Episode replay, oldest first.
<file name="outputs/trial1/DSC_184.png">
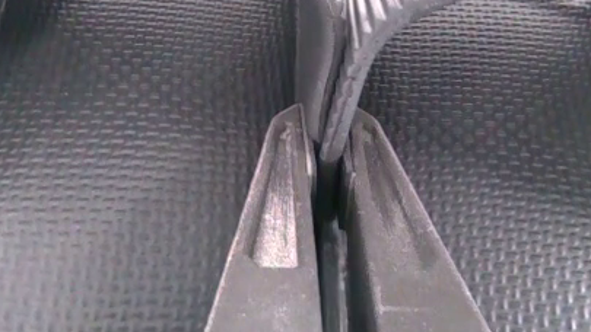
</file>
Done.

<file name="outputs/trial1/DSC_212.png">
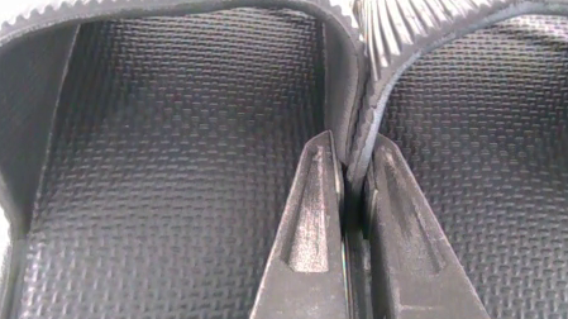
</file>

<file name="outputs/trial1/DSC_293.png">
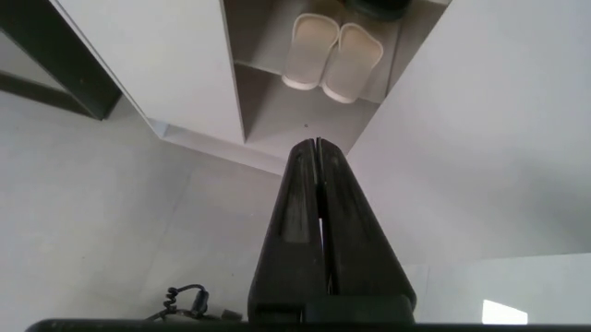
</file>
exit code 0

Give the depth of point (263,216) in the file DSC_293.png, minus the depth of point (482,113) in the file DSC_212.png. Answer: 29.7 in
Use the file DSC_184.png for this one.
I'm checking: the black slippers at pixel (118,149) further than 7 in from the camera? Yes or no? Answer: no
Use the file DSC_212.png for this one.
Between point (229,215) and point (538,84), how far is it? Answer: 5.3 in
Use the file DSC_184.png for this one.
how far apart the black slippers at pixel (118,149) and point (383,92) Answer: 3.4 in
